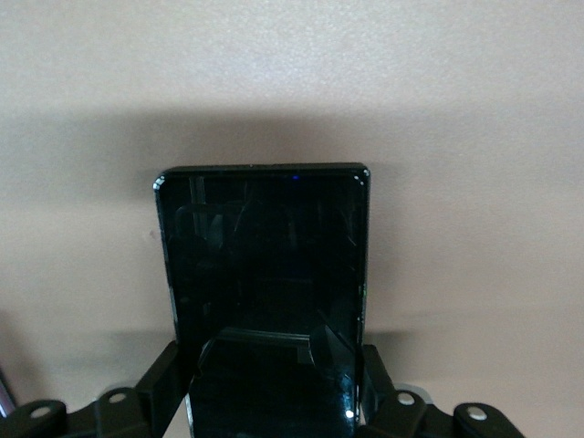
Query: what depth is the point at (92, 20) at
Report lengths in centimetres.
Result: 11
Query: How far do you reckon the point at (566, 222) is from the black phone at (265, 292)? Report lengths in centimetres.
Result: 12
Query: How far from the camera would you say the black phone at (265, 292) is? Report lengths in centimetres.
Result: 13
